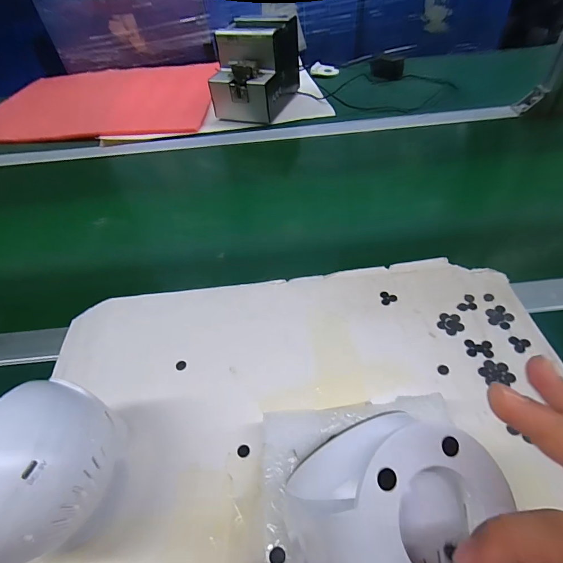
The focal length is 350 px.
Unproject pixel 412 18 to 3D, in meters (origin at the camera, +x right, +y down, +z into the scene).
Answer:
(0.365, -0.731, 0.986)

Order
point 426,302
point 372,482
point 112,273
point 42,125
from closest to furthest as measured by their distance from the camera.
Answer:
point 372,482 → point 426,302 → point 42,125 → point 112,273

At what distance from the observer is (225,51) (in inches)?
27.29

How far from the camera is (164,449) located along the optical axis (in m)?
0.302

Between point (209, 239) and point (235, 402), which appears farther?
point (209, 239)

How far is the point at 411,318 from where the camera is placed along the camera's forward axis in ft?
1.241

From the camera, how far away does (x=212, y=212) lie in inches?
56.09

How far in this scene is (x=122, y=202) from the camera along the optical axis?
1.273 meters

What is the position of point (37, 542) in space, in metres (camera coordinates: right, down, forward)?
(-0.138, 0.148, 0.200)

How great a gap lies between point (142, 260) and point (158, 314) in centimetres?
115.3

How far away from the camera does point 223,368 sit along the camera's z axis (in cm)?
35.3

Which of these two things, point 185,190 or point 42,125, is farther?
point 185,190

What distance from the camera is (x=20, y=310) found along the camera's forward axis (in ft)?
4.011

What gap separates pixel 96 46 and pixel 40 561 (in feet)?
3.657

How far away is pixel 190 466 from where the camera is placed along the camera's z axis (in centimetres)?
29.4

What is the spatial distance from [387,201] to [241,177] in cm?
56.3

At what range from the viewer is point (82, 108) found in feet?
2.827

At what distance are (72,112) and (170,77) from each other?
0.918ft

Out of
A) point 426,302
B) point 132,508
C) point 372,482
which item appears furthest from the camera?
point 426,302

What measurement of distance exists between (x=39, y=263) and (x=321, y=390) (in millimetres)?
1255

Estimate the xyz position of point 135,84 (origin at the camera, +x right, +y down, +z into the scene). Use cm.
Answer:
(-39.4, -52.9, 95.3)

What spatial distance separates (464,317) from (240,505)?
0.926 ft
